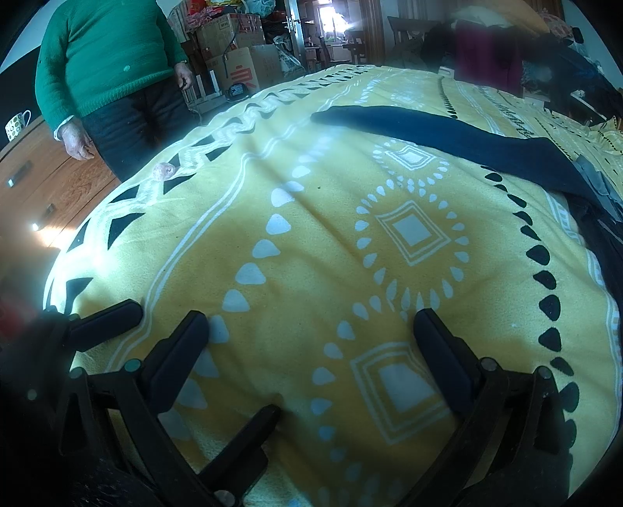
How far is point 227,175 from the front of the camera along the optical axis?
21.91 inches

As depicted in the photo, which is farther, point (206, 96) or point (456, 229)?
point (206, 96)

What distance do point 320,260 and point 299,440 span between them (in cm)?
23.5

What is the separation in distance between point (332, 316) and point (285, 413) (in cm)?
12.9

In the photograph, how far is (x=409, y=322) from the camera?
0.900 feet

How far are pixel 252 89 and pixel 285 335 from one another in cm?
318.2

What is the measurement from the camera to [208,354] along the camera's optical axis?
0.275 m

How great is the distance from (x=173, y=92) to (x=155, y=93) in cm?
16.7

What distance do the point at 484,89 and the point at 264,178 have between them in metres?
2.264

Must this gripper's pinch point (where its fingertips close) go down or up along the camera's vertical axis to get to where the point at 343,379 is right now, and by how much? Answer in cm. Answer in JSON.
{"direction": "down", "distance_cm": 9.3}

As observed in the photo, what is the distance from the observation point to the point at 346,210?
1.346ft

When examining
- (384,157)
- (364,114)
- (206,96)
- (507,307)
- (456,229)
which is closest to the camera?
(507,307)

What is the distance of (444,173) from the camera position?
1.455 ft

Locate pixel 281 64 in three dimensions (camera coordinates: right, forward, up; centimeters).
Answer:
(-41.9, 272.4, 276.4)

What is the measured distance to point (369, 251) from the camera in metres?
0.354

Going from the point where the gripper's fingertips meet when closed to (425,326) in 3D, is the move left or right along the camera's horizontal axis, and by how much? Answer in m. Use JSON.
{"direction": "right", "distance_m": 0.122}

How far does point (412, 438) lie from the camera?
0.528 feet

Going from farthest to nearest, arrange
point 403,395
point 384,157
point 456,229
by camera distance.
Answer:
point 384,157
point 456,229
point 403,395

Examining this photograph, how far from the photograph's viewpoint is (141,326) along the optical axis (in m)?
0.329

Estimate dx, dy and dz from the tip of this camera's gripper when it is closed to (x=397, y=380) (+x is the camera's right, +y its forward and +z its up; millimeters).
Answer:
(87, 78, -91)

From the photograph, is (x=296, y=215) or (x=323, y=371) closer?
(x=323, y=371)

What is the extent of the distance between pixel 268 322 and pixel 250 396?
0.097 metres

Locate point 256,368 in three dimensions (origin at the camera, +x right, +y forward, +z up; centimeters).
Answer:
(-6.4, 26.0, -13.7)

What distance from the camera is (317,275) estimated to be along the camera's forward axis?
325 millimetres

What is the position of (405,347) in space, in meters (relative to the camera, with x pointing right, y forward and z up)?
(0.105, 0.237, -0.104)

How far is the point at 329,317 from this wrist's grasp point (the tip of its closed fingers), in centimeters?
15.6
